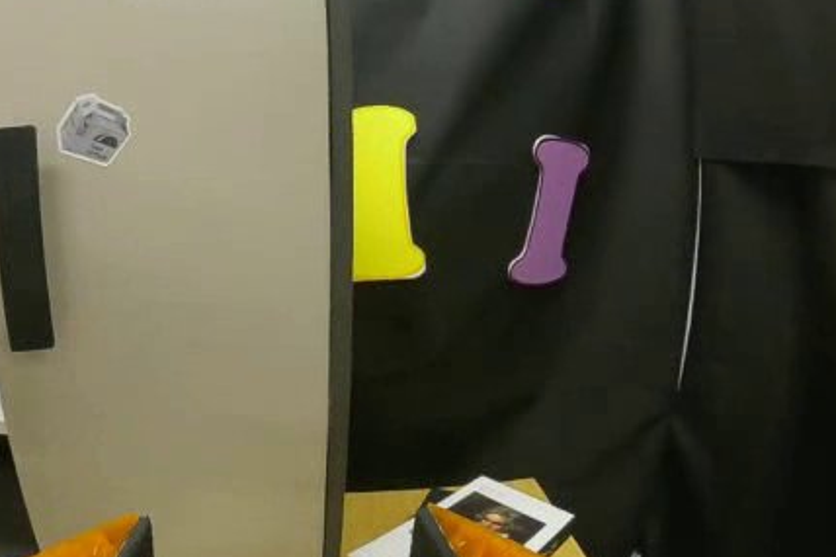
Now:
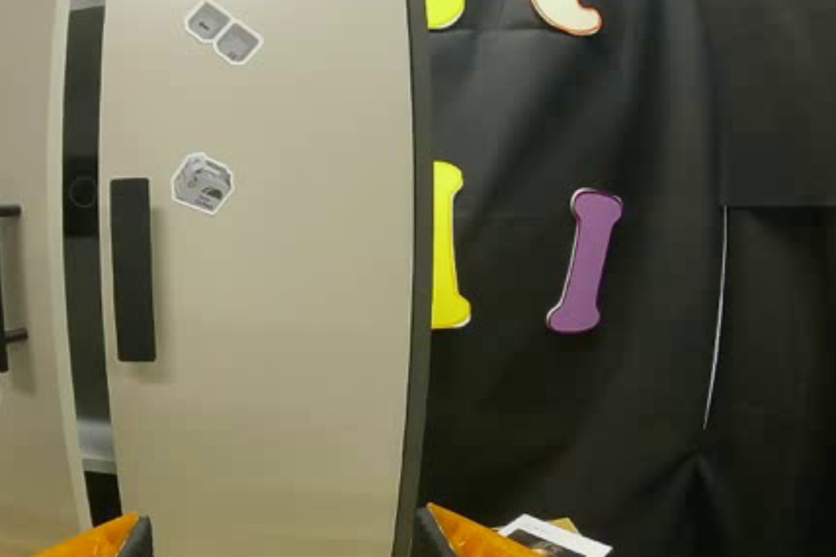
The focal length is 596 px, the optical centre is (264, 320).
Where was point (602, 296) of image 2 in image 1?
[568, 247]
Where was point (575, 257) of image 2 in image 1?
[538, 206]
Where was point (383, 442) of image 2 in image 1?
[305, 405]
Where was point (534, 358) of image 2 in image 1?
[493, 310]
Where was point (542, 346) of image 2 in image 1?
[502, 298]
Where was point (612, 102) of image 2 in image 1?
[579, 48]
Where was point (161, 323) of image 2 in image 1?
[56, 288]
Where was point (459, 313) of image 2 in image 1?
[413, 263]
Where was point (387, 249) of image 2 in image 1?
[302, 199]
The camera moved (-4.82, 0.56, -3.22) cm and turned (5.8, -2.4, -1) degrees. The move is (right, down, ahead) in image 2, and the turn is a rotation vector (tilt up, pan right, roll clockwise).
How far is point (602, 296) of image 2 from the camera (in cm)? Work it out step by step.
Same point in image 1: (568, 247)
Lens distortion: too large to triangulate
Estimated depth ≈ 98.9 cm
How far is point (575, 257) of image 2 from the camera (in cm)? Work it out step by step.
Same point in image 1: (538, 206)
Lens distortion: too large to triangulate
Estimated depth ≈ 97.8 cm
